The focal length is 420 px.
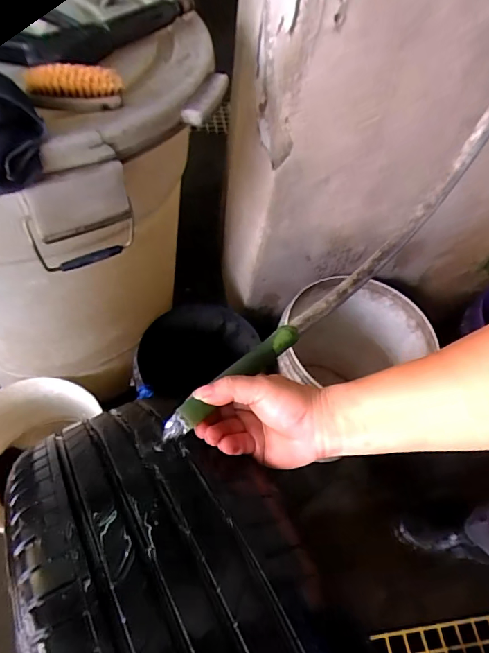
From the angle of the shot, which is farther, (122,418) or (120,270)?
(120,270)

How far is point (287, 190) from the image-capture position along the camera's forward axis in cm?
71.1

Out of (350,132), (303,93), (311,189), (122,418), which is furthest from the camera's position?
(311,189)

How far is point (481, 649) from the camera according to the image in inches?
33.48

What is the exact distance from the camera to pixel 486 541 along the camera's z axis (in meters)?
0.822

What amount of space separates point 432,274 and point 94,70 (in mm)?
789

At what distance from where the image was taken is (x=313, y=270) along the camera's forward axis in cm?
89.1

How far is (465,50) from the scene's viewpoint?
0.574 meters

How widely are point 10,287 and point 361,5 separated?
0.588 meters

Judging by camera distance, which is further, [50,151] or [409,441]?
[50,151]

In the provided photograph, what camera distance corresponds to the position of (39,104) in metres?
0.444

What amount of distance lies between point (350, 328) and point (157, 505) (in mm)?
817

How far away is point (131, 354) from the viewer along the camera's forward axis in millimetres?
906

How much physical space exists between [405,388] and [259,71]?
579mm

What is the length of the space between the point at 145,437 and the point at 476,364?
0.299 metres

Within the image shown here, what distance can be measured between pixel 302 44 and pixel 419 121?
0.225 metres

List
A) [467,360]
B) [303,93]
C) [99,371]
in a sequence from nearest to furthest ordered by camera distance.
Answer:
[467,360]
[303,93]
[99,371]

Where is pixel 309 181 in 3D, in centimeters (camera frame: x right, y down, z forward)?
(10.9, -24.0, 70.7)

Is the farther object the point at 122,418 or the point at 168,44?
the point at 168,44

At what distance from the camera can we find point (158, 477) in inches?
14.30

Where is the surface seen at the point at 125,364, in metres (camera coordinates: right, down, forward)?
(-0.256, 0.081, 0.911)

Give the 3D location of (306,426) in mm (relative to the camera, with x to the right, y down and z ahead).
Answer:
(53, 86, 365)

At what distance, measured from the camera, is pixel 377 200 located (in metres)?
0.768
